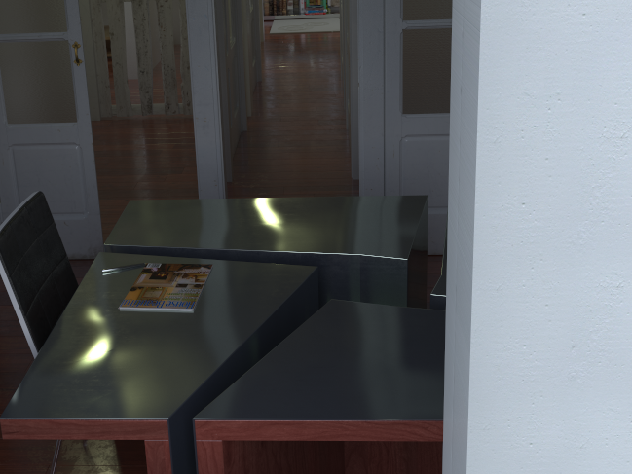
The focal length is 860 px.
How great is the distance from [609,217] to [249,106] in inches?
233

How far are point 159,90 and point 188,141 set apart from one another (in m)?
1.84

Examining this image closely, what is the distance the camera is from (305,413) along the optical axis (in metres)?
2.02

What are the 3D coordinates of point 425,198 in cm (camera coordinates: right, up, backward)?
(41, 15, -330)

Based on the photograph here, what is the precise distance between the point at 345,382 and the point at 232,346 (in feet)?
1.11

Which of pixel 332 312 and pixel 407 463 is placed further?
pixel 407 463

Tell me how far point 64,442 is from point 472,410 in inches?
80.6

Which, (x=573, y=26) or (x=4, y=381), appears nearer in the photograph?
(x=573, y=26)

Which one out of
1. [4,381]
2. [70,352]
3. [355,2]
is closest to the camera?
[70,352]

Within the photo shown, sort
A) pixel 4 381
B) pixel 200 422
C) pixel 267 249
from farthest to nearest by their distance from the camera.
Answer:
pixel 4 381 → pixel 267 249 → pixel 200 422

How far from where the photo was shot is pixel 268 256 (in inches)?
113

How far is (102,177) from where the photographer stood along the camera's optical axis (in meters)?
5.66

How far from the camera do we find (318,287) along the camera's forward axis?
2.90 metres

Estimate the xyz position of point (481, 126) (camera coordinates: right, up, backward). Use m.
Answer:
(0.23, 0.15, -1.19)

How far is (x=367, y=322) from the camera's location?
2411 millimetres

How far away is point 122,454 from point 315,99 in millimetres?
4971

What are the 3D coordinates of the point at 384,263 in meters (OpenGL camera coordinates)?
(0.22, -0.08, -2.82)

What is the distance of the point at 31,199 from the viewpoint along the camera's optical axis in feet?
8.63

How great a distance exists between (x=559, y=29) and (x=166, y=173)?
15.6 ft

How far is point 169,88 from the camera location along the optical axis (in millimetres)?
6976

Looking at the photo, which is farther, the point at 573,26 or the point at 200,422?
the point at 200,422

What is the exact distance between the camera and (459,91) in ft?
3.61

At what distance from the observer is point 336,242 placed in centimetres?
292
